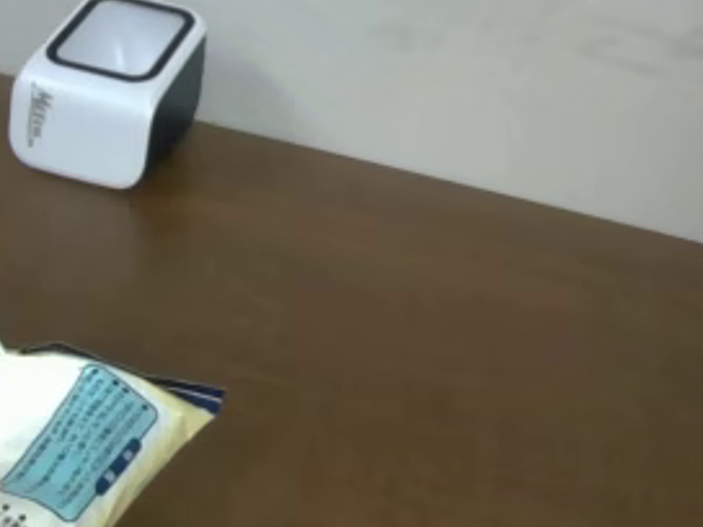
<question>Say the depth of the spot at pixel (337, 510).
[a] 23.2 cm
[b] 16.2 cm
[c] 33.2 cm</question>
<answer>c</answer>
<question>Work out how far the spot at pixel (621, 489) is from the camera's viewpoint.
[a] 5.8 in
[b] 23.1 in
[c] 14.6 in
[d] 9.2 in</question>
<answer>c</answer>
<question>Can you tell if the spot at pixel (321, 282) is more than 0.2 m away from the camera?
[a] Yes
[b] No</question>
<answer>a</answer>
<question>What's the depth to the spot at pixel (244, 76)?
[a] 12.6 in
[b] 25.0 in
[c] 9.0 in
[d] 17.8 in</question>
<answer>b</answer>
